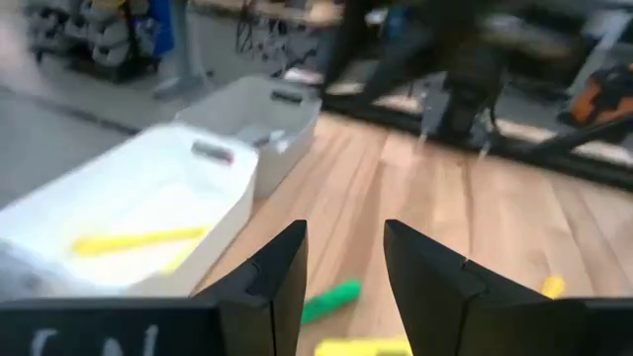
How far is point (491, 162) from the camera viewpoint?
551mm

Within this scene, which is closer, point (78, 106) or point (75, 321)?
point (75, 321)

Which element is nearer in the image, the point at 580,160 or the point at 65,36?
the point at 580,160

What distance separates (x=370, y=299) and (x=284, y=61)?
316.0 cm

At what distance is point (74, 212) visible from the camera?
297 millimetres

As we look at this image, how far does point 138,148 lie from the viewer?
1.144ft

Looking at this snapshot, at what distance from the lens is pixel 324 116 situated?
620 millimetres

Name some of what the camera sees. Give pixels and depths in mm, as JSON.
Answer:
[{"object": "bin", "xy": [130, 212], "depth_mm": 357}]

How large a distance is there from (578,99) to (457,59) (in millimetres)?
3481

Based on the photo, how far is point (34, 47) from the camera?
8.529 ft

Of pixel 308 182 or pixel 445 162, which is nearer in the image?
pixel 308 182

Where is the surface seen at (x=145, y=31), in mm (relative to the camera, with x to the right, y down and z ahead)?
(-1464, -1265, 2680)

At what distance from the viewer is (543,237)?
41.4 centimetres

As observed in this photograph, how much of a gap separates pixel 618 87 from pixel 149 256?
11.050 feet

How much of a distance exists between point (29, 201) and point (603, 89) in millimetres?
3434

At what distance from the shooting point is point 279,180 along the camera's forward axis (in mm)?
431

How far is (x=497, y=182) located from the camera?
0.505 meters

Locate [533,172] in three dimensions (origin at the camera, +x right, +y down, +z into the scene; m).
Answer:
(0.366, -0.014, 0.543)
